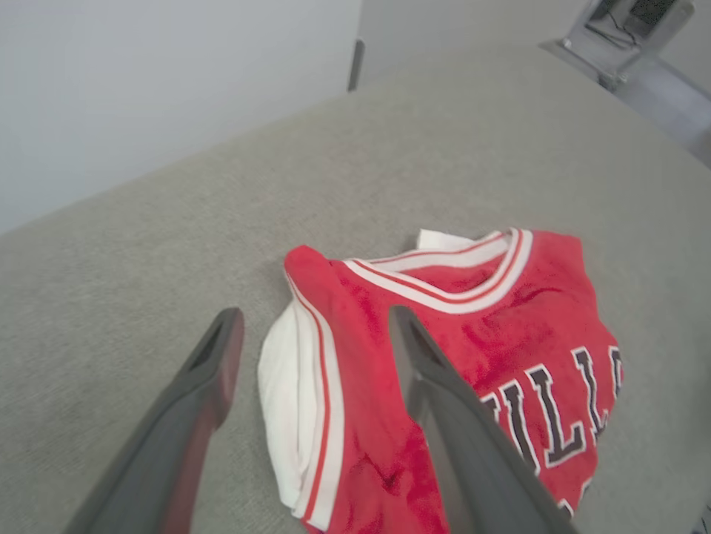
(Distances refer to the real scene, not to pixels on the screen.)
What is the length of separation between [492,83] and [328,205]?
321 millimetres

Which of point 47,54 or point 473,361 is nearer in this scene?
point 473,361

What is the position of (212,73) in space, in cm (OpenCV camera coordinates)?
(-18.9, -25.6, 45.4)

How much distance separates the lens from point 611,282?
13.74 inches

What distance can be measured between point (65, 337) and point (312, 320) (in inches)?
6.47

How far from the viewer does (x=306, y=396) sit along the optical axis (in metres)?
0.211

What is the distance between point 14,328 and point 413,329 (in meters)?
0.273

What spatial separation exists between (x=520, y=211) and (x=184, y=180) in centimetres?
31.6

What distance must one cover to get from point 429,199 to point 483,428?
29.4cm

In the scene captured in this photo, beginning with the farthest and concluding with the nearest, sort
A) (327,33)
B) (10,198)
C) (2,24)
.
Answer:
(327,33), (10,198), (2,24)

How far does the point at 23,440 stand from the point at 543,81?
66.0 centimetres

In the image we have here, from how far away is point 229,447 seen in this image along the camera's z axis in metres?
0.210

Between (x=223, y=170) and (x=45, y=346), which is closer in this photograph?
(x=45, y=346)

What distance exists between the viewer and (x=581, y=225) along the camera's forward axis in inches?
14.75

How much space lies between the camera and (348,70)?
0.633 m

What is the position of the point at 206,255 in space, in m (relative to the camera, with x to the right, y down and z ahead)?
(-0.116, -0.009, 0.272)

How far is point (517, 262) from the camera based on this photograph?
288mm

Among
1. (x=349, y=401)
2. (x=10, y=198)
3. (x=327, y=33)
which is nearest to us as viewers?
(x=349, y=401)

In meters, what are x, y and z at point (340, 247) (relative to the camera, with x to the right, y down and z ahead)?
(-0.013, -0.016, 0.296)

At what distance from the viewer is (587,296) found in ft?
0.895

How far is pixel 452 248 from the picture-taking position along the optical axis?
0.293 meters

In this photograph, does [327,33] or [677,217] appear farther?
[327,33]

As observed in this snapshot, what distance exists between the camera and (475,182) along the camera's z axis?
1.214 ft
